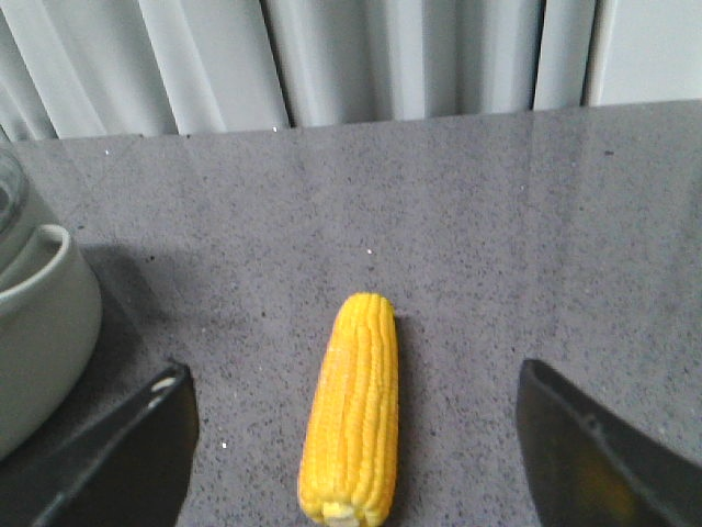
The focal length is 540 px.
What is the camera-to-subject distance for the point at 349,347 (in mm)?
335

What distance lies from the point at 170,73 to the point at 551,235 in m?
0.49

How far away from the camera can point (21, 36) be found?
2.154ft

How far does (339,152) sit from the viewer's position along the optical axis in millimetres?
623

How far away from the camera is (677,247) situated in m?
0.43

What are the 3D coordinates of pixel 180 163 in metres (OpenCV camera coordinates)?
(-0.211, -0.108, 0.651)

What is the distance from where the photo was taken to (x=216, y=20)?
604mm

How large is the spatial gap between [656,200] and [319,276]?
0.30 m

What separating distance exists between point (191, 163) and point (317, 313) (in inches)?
12.51

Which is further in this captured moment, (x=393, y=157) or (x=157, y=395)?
(x=393, y=157)

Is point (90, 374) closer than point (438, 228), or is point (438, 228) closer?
point (90, 374)

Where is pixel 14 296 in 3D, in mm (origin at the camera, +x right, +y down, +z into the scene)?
(-185, 24, 294)

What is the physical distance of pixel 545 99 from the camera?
64.3 cm

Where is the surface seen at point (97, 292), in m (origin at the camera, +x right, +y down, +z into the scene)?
(-0.200, 0.031, 0.418)

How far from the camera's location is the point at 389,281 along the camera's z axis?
1.455 feet

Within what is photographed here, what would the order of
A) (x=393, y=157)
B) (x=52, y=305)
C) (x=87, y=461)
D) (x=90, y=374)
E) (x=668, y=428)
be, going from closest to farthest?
(x=87, y=461) < (x=668, y=428) < (x=52, y=305) < (x=90, y=374) < (x=393, y=157)

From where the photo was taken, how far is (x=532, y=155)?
0.56 metres

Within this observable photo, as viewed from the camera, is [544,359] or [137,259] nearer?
[544,359]

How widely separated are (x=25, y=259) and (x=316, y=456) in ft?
0.69

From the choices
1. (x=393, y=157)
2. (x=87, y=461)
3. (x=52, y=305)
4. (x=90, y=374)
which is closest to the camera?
(x=87, y=461)

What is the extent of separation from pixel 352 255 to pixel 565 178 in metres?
0.22

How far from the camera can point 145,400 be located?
89 millimetres

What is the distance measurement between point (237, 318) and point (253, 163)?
0.827 feet
